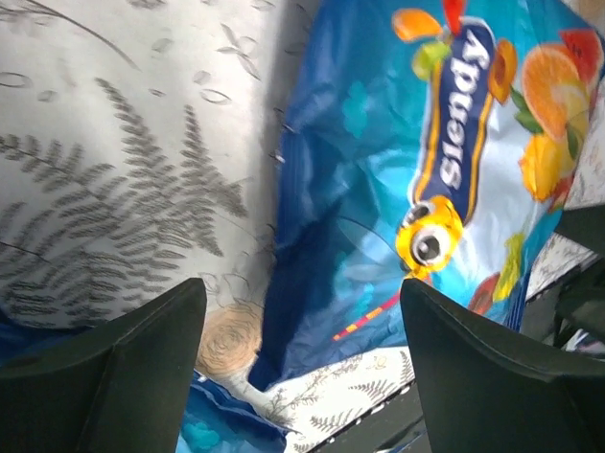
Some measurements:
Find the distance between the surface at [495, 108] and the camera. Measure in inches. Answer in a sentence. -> Measured from the camera, the surface at [495, 108] is 7.1 inches away.
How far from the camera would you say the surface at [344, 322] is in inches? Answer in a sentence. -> The surface at [344, 322] sits 6.8 inches from the camera.
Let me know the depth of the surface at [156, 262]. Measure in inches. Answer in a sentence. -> In camera coordinates, the surface at [156, 262] has a depth of 6.2 inches.
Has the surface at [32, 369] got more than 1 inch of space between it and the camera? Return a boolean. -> true
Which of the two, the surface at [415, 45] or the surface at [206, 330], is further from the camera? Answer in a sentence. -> Of the surface at [415, 45] and the surface at [206, 330], the camera is farther from the surface at [206, 330].
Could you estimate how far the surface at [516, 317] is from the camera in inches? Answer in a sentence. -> The scene depth at the surface at [516, 317] is 9.8 inches.
